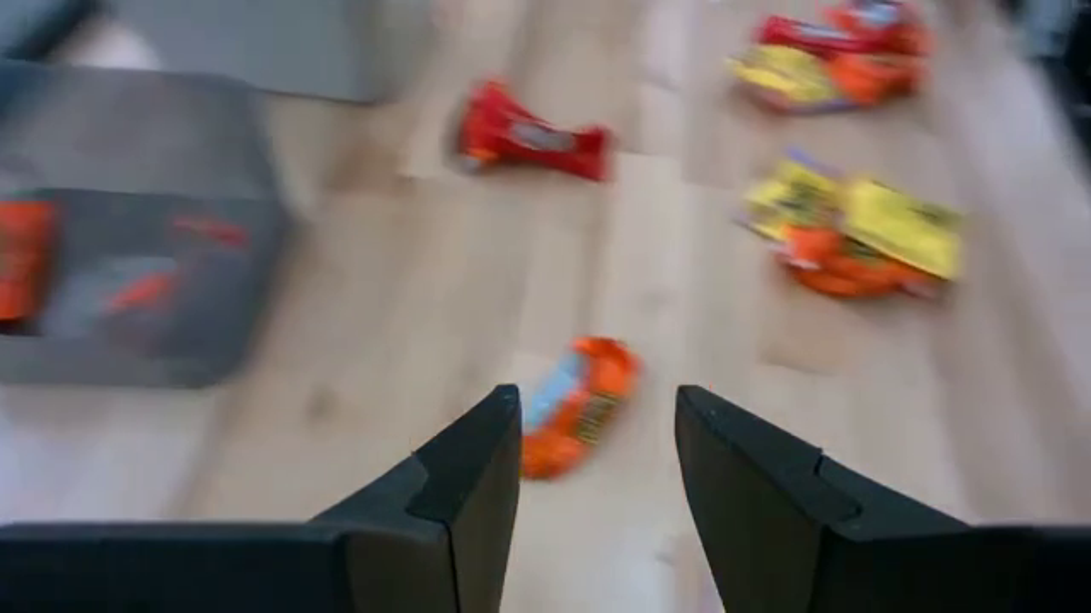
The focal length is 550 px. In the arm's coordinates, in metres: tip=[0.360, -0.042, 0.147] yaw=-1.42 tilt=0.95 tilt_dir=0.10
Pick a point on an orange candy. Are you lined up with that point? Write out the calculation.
Orange candy: pixel (577, 404)
Spot straight below the gripper: (552, 555)
Error right in the picture: about 0.010 m
Error up in the picture: about 0.062 m
Picture right, in the arm's axes = (cos(yaw), sin(yaw)) = (cos(-1.42), sin(-1.42)) = (0.150, -0.989)
Picture up, in the arm's axes = (-sin(yaw), cos(yaw)) = (0.989, 0.150)
Move = error right * picture right + error up * picture up = 0.010 * (0.150, -0.989) + 0.062 * (0.989, 0.150) = (0.063, -0.001) m
Target = tip + move = (0.360, -0.042) + (0.063, -0.001) = (0.423, -0.043) m
Length of the move = sqrt(0.063^2 + (-0.001)^2) = 0.063 m
Lined up (within 0.02 m)? 0.063 >= 0.02, so no
